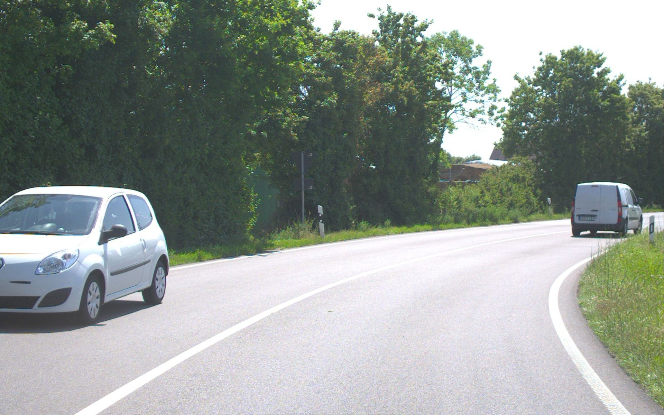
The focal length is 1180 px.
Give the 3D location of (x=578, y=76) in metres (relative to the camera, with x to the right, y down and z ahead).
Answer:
(13.01, -6.56, 62.03)

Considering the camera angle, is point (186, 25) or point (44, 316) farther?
point (186, 25)

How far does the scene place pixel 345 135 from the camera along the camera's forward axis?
38765mm

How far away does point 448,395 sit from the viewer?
893 cm

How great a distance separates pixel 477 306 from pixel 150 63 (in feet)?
39.5

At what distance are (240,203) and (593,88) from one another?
124 feet

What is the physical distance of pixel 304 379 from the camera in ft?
31.3

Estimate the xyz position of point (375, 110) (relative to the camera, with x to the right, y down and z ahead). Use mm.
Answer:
(1583, -3201, 40928)

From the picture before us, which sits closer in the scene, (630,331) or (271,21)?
(630,331)

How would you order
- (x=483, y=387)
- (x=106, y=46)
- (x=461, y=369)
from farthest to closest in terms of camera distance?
(x=106, y=46) → (x=461, y=369) → (x=483, y=387)

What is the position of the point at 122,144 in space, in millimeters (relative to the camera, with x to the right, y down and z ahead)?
(-4362, -1246, 25009)

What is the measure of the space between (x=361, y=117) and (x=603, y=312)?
25014mm

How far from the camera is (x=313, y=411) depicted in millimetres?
8232

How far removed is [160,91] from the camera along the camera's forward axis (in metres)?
25.8

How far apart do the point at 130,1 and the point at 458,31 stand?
26.5 metres

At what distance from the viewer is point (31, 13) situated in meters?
21.0

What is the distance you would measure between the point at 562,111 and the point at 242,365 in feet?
174

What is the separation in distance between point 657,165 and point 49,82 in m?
54.6

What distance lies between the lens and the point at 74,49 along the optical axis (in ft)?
69.9

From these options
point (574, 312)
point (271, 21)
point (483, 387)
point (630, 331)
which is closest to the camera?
point (483, 387)

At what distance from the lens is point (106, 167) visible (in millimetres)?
24121

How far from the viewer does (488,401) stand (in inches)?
345

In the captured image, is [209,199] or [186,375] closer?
[186,375]
